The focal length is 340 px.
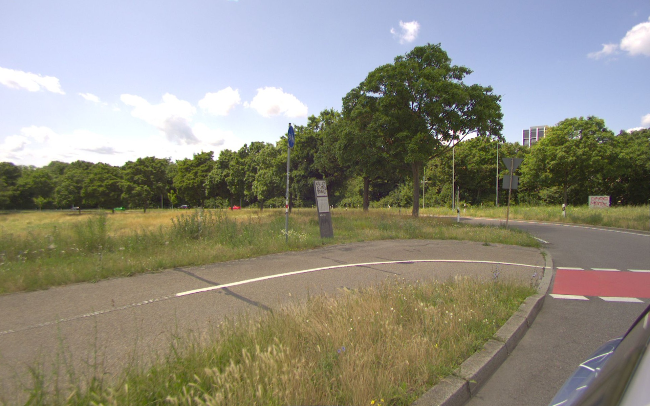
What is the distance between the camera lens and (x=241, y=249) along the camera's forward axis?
7.87 metres

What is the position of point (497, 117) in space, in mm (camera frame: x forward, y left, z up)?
(20103, -10584, 4688)

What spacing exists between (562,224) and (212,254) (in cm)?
2287

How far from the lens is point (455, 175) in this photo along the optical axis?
139 feet

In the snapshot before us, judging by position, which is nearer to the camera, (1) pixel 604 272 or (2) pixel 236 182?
(1) pixel 604 272

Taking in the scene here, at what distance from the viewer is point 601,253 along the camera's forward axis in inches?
394

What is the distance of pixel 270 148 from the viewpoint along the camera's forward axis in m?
49.9

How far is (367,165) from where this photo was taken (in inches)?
949

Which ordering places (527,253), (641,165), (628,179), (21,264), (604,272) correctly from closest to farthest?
(21,264), (604,272), (527,253), (641,165), (628,179)

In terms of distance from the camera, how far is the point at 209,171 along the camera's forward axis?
7837 cm

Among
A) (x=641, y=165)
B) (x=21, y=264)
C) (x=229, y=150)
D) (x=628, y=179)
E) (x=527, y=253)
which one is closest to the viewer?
(x=21, y=264)

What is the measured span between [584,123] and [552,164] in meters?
6.66

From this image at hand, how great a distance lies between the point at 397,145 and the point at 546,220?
14.6m

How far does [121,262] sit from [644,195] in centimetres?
6654

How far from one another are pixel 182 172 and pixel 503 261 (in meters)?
79.0

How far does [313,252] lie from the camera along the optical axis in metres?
8.48

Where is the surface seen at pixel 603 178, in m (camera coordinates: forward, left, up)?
(52.64, -44.25, 3.09)

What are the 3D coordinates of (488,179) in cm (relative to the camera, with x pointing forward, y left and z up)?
(6191, -3087, 343)

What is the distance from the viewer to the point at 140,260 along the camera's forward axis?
6425 mm

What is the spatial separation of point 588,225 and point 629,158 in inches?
1247

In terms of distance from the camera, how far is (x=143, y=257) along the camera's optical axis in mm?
6924

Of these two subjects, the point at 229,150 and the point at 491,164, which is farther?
the point at 229,150

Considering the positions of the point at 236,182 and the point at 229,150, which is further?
the point at 229,150
